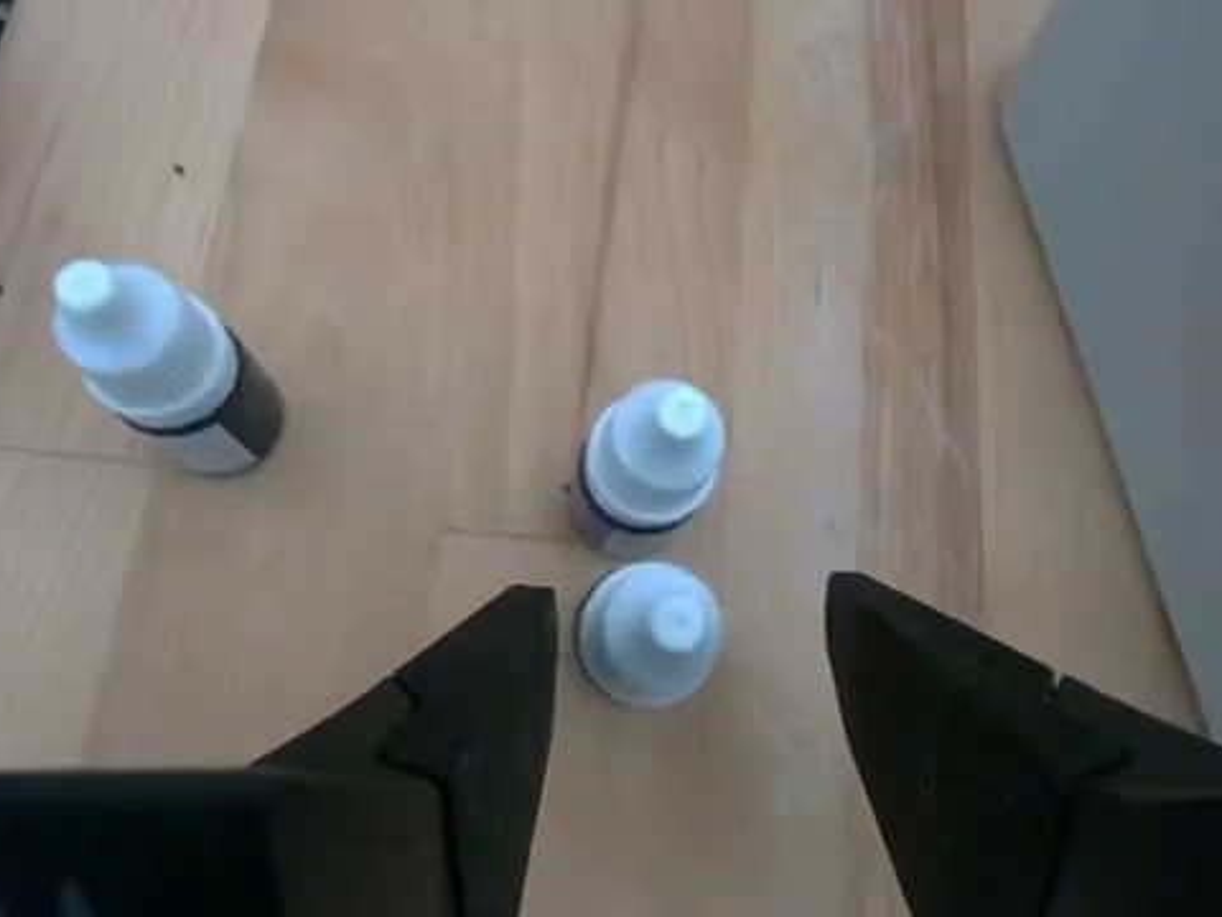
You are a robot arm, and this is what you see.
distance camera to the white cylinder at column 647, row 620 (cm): 9
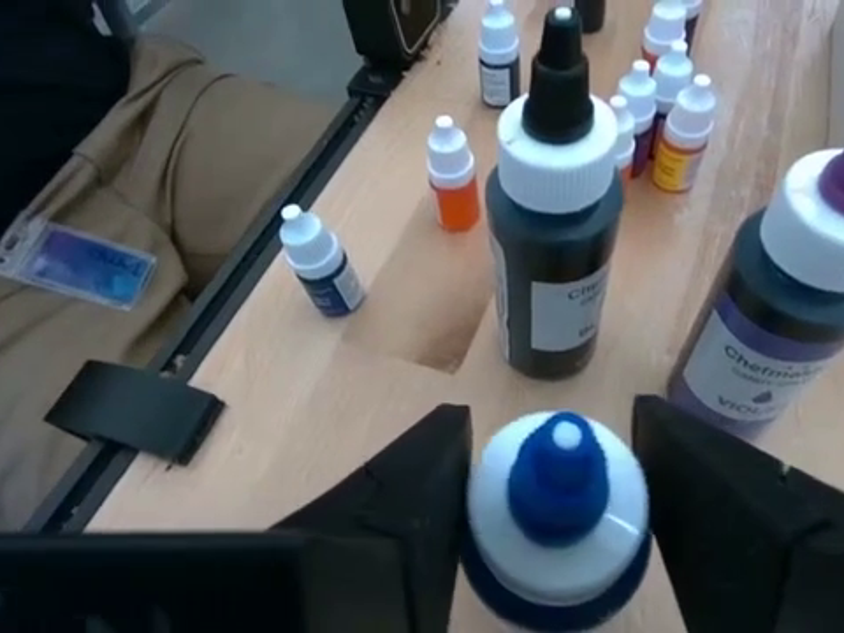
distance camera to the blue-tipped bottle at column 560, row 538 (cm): 8
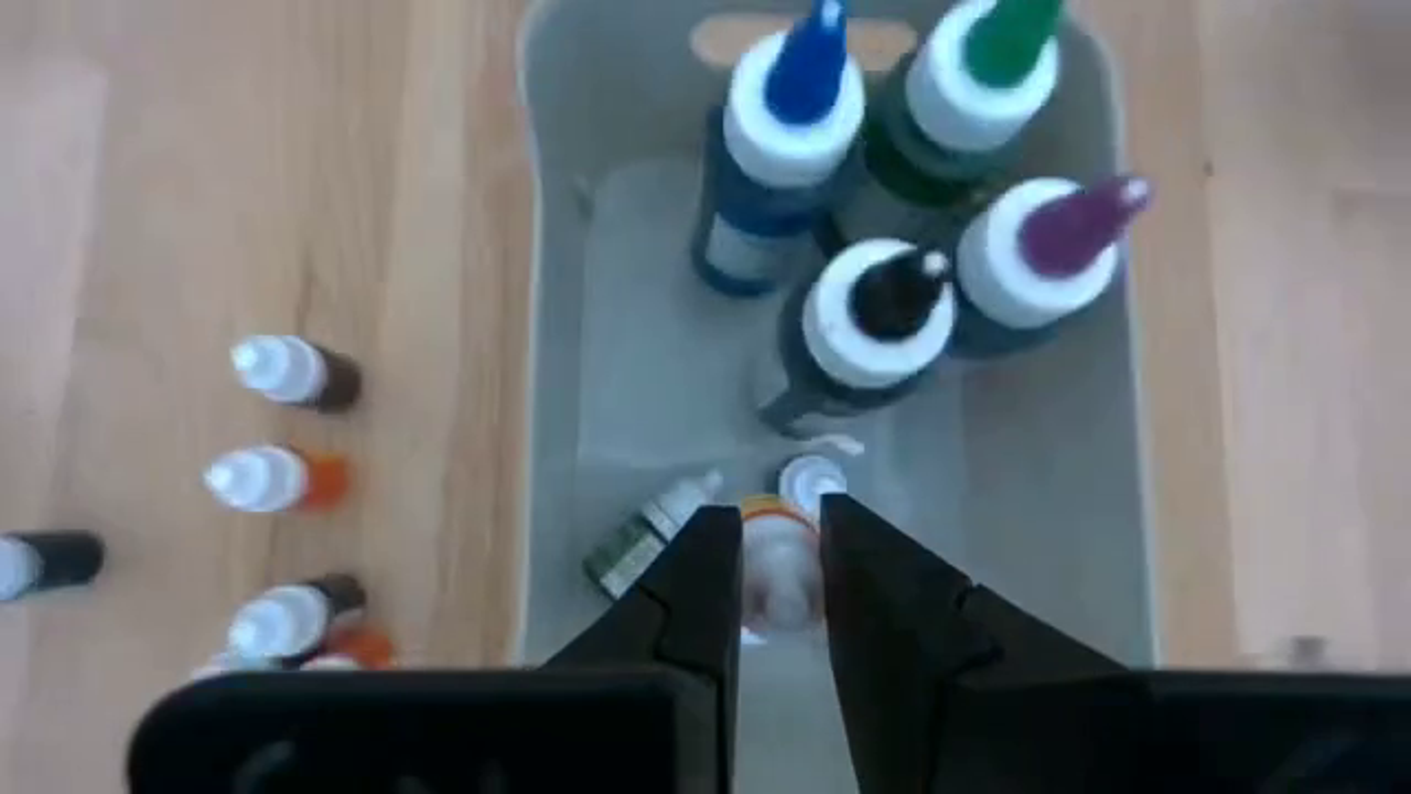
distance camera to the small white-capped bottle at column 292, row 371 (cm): 19
